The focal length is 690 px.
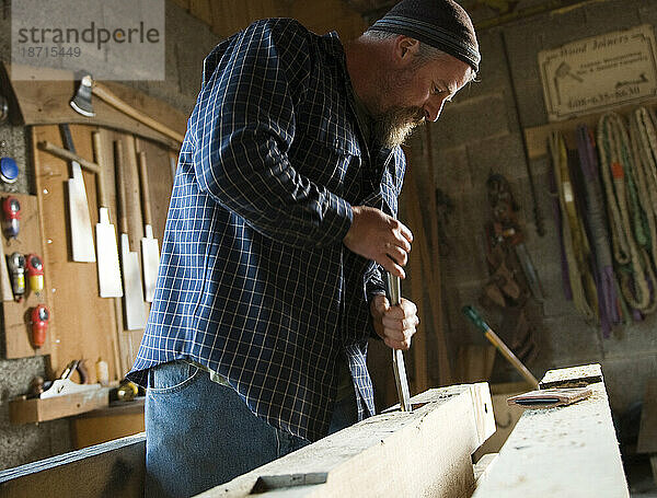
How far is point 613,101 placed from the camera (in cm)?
442

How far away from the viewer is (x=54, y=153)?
3.01m

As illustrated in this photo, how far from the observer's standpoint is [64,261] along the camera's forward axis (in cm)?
301

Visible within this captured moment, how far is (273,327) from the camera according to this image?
120 cm

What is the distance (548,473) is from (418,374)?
3.70m

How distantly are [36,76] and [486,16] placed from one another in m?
3.02

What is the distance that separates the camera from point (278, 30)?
1289mm

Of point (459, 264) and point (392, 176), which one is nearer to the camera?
point (392, 176)

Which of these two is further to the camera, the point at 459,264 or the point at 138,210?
the point at 459,264

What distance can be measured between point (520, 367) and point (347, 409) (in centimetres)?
240

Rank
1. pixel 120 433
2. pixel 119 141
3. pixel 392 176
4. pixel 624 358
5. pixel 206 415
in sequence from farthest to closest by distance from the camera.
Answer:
pixel 624 358 → pixel 119 141 → pixel 120 433 → pixel 392 176 → pixel 206 415

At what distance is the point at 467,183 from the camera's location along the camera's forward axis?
4758 millimetres

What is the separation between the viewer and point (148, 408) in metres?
1.27

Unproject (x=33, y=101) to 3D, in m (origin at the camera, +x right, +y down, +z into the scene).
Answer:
(-1.24, -0.62, 2.92)

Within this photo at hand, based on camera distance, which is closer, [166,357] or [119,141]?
[166,357]

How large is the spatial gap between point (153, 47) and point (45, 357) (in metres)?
1.82

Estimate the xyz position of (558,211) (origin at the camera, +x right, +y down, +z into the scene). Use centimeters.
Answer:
(148, -24, 445)

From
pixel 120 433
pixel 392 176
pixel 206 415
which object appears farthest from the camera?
pixel 120 433

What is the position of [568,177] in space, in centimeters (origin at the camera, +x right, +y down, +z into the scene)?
(152, -45, 439)

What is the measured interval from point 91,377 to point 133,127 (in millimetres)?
1255

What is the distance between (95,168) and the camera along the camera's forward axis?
127 inches

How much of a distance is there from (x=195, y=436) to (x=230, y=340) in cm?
19

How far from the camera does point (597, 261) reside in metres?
4.32
